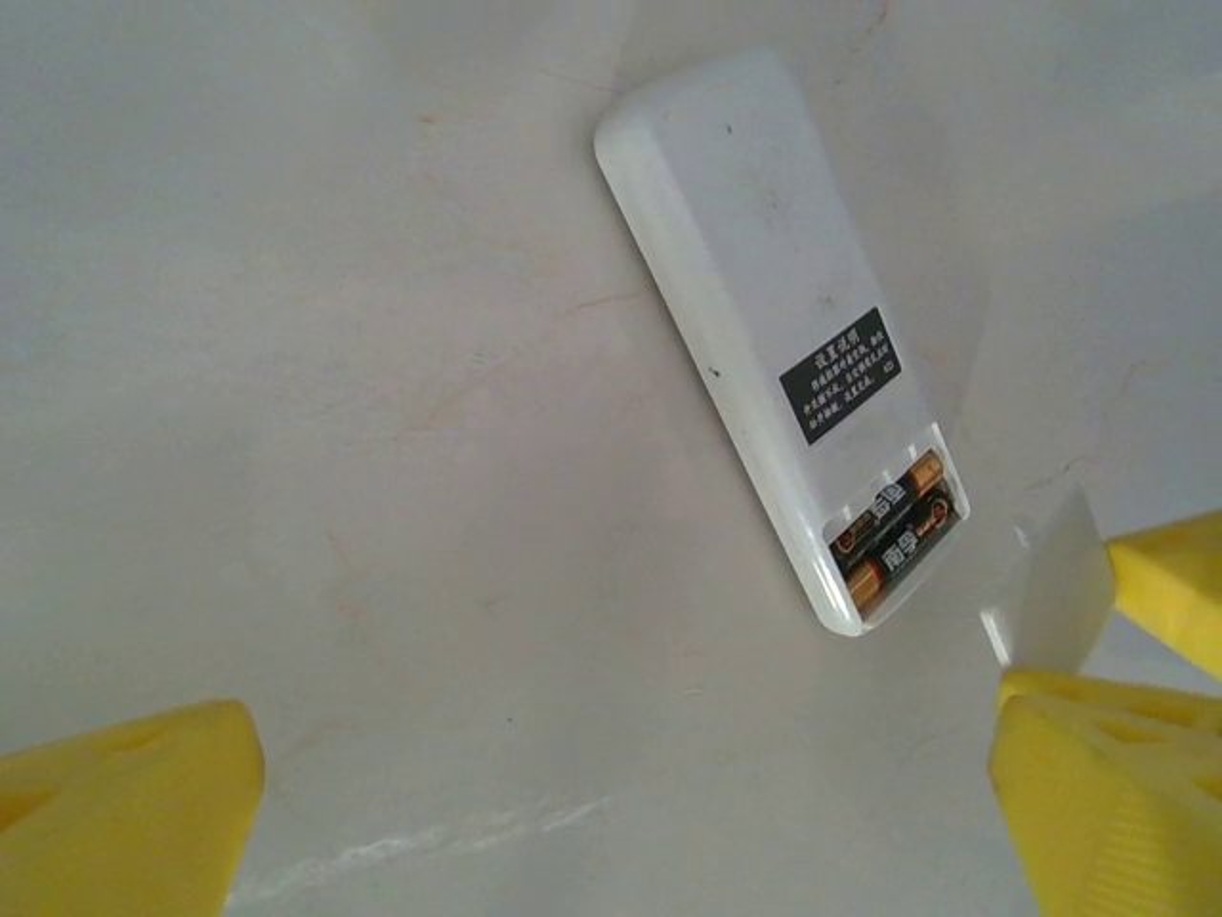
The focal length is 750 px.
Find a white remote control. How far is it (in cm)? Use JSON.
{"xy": [715, 163], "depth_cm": 15.2}
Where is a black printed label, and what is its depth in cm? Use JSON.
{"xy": [854, 363], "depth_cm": 17.2}
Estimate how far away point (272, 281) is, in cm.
12.6
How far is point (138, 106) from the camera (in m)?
0.117
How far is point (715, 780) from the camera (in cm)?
17.1
